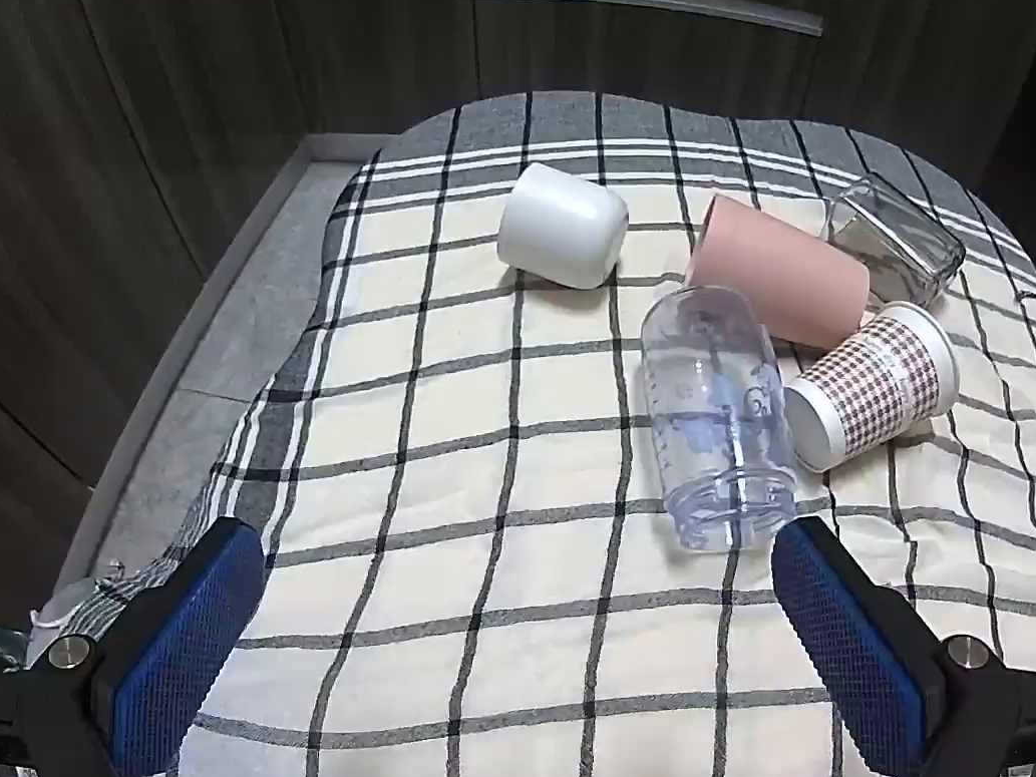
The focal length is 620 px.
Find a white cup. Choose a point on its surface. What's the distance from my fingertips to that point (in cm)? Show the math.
Where the fingertips would meet: at (517, 508), depth ≈ 13.1 cm
White cup: at (566, 226), depth ≈ 35.1 cm
Ahead = object depth - fingertip depth = 35.1 - 13.1 = 22.0 cm
Right of the fingertips ≈ 2.8 cm
Down from the fingertips ≈ -10.5 cm
Total distance = √(ahead² + right² + down²) = √(22.0² + 2.8² + (-10.5)²) = 24.5 cm
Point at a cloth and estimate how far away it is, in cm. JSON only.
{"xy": [493, 728], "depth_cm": 23.4}
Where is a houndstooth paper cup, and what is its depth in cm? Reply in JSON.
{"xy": [895, 375], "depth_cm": 27.6}
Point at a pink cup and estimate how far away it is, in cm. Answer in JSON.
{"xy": [800, 285], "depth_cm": 32.0}
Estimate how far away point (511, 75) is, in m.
1.038
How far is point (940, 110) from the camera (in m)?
0.873
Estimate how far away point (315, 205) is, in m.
1.200
